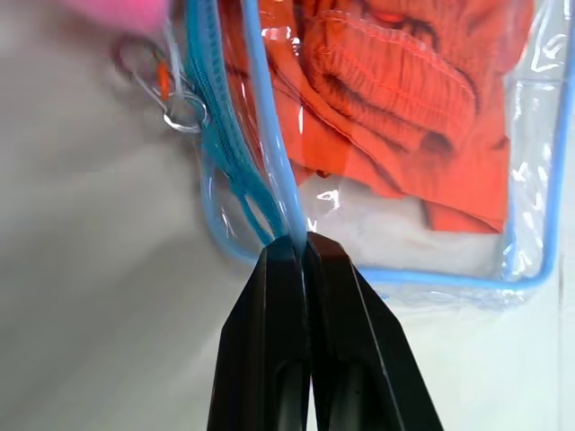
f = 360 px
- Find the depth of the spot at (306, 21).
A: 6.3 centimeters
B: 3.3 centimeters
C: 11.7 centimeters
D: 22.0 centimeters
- C
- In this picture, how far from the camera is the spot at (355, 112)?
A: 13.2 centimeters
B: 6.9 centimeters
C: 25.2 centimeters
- A
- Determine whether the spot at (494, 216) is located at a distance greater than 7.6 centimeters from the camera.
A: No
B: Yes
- B
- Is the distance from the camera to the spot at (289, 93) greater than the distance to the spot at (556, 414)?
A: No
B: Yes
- A
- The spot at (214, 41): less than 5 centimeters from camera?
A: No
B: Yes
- A
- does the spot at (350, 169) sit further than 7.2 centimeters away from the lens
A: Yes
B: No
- A
